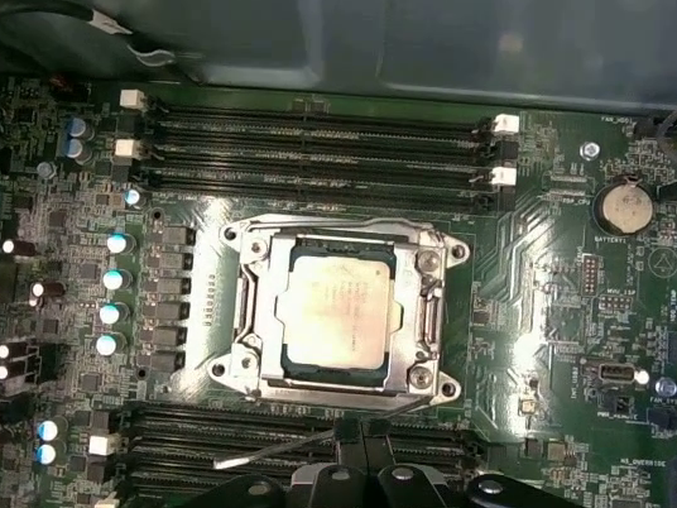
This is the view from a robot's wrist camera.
[request] Give me the depth of the green board at <534, 255>. I need it in centimetres.
[reply] 20.7
[request] Depth of the round battery at <620, 205> from the viewer (centimetres)?
[reply] 20.2
[request] depth of the spot at <671, 187>
I need it in centimetres.
[reply] 20.0
[request] Work out how far the spot at <432, 224> is from the camera's viewpoint. I need it in centimetres.
[reply] 20.7
[request] What's the distance from my viewpoint to the spot at <155, 487> (centimetres)?
[reply] 20.0
[request] How far away from the viewer does the spot at <335, 140> sit (centimetres)?
[reply] 20.7
[request] What's the as-the-crow-flies distance from the round battery at <620, 205> to the green board at <534, 255> (centimetres)?
[reply] 3.9
[request] Depth reading at the spot at <635, 372> (centimetres)?
[reply] 19.2
